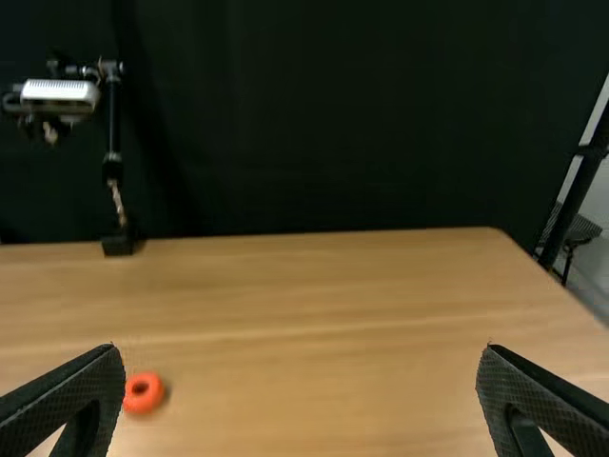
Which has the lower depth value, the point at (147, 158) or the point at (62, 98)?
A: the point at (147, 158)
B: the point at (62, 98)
B
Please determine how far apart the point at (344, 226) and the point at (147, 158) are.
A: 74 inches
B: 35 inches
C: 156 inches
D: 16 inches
D
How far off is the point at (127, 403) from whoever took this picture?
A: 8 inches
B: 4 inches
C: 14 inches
C
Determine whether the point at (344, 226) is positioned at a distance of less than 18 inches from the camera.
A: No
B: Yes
A
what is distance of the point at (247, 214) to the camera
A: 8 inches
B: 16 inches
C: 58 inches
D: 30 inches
D
